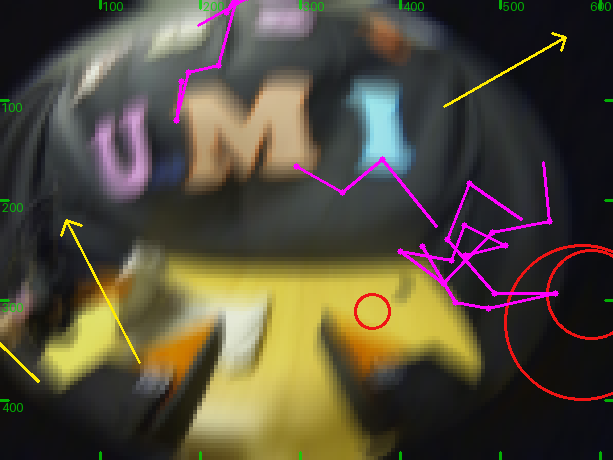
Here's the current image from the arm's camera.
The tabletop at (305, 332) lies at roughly 43.9 cm from the camera.
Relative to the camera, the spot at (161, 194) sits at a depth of 50.9 cm.
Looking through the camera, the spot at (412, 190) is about 55.9 cm away.
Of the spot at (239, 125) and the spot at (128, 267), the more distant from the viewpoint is the spot at (239, 125).
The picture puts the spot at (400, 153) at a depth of 50.7 cm.
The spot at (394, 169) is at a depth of 52.8 cm.
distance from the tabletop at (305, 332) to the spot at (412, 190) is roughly 53.5 cm
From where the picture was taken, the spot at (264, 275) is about 64.4 cm away.
